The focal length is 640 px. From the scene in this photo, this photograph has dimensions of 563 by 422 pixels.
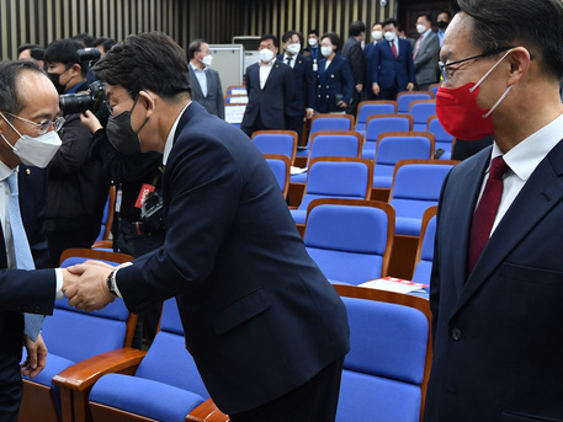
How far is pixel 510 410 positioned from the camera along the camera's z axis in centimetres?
103

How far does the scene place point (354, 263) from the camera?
2.88 meters

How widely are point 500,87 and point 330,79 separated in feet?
24.9

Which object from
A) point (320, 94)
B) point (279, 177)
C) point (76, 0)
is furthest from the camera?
point (76, 0)

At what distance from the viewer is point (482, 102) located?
1118 mm

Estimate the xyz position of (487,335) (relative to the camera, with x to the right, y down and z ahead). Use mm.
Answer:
(326, 198, 1051)

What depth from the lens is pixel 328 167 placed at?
13.7 feet

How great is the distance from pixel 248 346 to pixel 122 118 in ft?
2.05

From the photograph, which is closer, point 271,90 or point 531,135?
point 531,135

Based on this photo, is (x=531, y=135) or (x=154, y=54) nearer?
(x=531, y=135)

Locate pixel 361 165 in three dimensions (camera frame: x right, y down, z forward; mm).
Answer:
(497, -285, 4072)

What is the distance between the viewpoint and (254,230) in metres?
1.40

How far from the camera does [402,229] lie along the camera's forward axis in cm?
352

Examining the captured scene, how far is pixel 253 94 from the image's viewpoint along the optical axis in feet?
23.0

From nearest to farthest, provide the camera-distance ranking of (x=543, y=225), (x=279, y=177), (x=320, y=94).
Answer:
(x=543, y=225), (x=279, y=177), (x=320, y=94)

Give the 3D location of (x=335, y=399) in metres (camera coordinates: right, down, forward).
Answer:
(0.13, 0.44, 1.51)

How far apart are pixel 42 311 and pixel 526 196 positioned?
1.13 metres

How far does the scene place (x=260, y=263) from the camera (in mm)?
1401

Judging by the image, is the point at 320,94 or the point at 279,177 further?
the point at 320,94

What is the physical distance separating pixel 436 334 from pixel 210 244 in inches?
18.7

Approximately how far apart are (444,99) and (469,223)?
229mm

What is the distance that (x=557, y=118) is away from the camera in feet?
3.57

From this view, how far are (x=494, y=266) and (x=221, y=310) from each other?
588 millimetres
